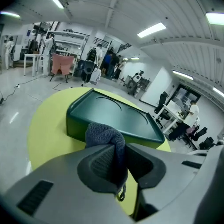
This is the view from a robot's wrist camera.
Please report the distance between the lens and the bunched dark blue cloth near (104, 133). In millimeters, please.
It's roughly 93 mm from the lens.
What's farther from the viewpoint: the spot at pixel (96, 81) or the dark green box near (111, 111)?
The more distant is the spot at pixel (96, 81).
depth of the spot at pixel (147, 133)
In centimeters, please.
That's 15.4 cm.
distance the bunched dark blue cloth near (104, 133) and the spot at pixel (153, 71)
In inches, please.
Looks like 180.4 in.
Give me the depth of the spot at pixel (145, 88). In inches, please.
Around 134.6 in.
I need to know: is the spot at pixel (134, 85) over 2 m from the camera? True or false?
True.
